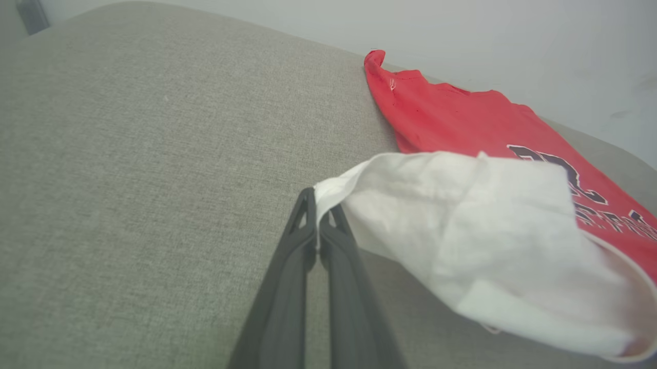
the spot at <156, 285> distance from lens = 13.0 cm
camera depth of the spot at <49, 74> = 20.3 cm
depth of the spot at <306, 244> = 7.5 cm
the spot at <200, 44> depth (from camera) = 28.4 cm
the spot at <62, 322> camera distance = 11.1 cm
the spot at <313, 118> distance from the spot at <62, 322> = 21.1 cm
